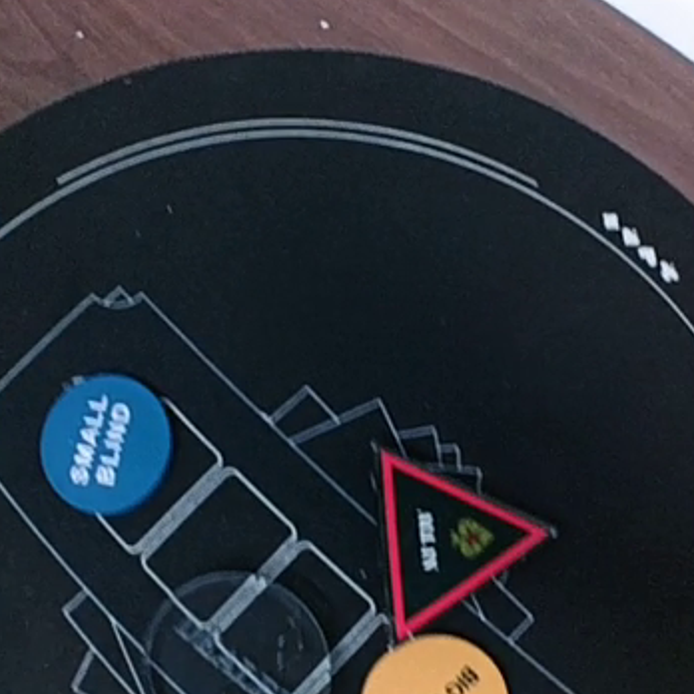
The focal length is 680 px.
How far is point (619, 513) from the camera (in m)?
0.240
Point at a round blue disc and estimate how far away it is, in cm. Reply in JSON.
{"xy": [106, 431], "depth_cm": 21.3}
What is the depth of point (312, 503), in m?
0.222
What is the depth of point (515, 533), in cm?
22.1
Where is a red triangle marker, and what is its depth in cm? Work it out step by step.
Location: (451, 541)
Endpoints: (385, 545), (545, 526)
Span in the image = √((545 - 385)² + (545 - 526)²) = 161 px
Actual span ≈ 5.4 cm
Distance from the camera = focal length · actual span / span in the image = 680 · 5.4 / 161 = 22.8 cm
